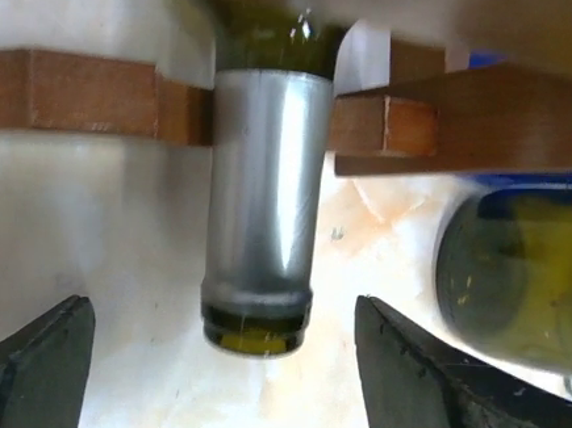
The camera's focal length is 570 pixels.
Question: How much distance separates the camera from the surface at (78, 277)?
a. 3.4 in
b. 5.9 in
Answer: b

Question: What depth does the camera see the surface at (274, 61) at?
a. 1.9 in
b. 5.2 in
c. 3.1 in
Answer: b

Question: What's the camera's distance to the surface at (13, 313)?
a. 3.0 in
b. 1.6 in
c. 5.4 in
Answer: c

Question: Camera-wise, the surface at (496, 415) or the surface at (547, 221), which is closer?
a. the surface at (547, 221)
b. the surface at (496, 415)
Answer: b

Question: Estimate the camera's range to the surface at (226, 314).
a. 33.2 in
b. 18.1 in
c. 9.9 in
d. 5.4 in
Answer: d

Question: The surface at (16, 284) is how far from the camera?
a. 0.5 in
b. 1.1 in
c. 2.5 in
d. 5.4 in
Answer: d

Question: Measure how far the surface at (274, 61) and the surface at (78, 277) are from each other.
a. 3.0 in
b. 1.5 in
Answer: a

